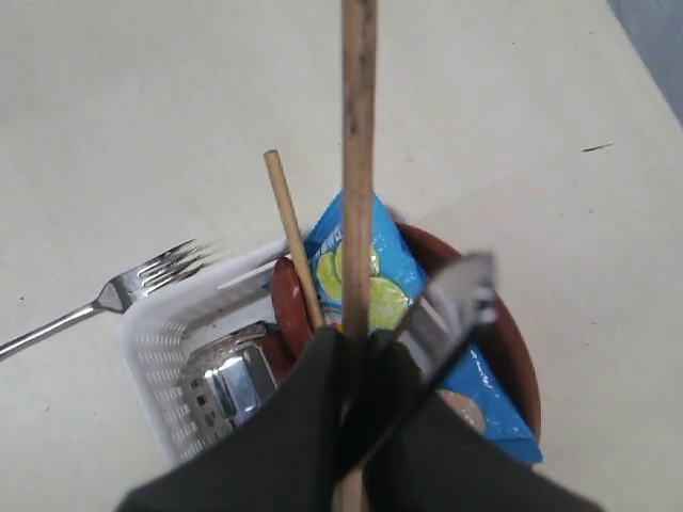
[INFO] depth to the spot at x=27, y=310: 315 millimeters.
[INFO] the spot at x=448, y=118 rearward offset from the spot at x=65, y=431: 65 millimeters.
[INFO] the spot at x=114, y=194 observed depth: 333 millimeters.
